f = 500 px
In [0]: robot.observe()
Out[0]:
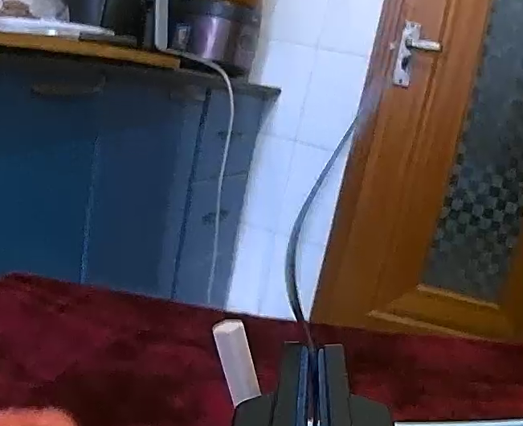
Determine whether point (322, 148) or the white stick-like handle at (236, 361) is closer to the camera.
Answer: the white stick-like handle at (236, 361)
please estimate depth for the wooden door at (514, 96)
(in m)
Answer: 1.213 m
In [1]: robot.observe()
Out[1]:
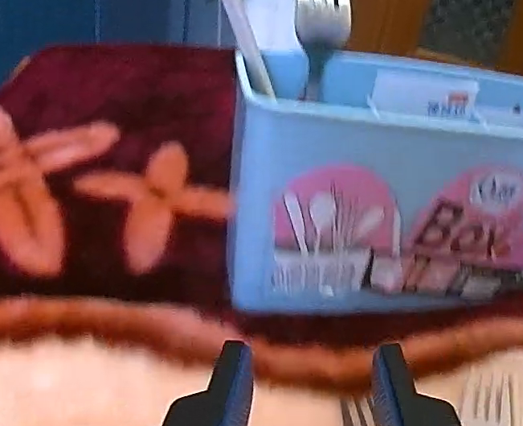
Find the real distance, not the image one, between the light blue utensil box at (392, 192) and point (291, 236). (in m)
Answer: 0.046 m
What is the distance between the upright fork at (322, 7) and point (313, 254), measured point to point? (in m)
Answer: 0.111 m
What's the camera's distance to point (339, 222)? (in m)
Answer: 0.203 m
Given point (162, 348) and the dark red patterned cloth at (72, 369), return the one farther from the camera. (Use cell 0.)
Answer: point (162, 348)
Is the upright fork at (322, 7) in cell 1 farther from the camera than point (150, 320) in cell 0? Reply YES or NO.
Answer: NO
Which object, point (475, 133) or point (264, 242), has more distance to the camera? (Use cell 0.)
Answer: point (264, 242)
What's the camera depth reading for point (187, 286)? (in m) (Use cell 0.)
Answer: 1.349 m
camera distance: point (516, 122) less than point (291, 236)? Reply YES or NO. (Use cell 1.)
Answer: NO
